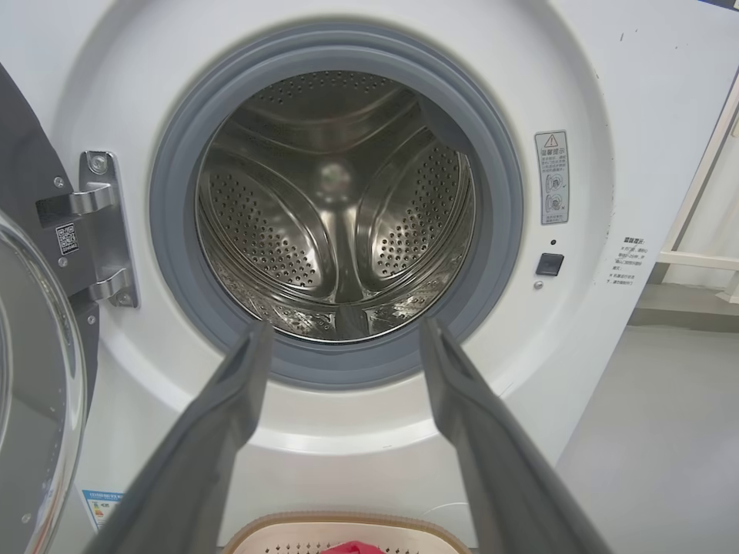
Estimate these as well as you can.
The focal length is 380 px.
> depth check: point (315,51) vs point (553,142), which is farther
point (553,142)
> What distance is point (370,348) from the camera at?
approximately 440 millimetres
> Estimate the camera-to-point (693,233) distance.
approximately 1376 millimetres
